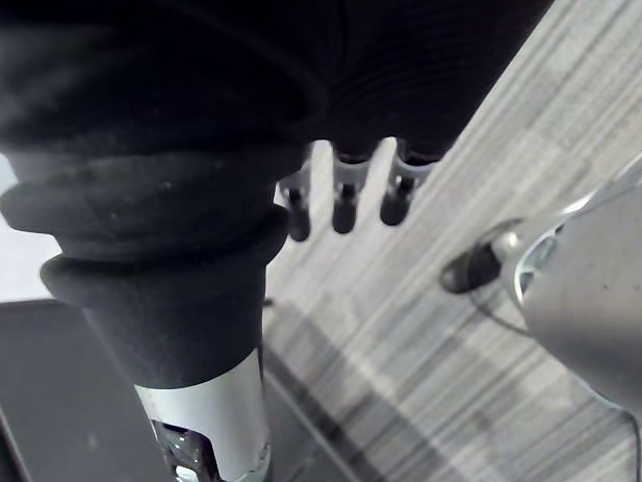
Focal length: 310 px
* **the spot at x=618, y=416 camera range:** 19 in
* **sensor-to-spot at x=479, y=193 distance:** 22 in
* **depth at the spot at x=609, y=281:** 5 in
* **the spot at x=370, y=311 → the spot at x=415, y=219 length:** 8 in
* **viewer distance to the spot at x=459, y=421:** 23 in
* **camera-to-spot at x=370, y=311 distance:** 26 in
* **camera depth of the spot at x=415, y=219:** 24 in
